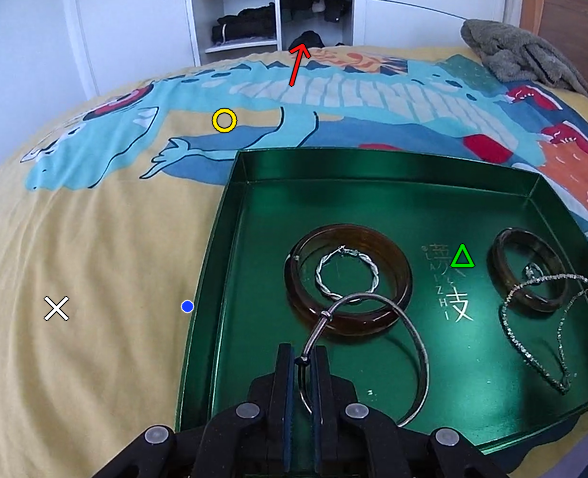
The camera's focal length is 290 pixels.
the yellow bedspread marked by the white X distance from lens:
7 inches
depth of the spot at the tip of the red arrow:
50 inches
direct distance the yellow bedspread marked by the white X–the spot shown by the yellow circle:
12 inches
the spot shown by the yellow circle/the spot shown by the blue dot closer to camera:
the spot shown by the blue dot
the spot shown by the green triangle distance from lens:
7 inches
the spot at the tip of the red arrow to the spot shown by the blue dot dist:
60 inches
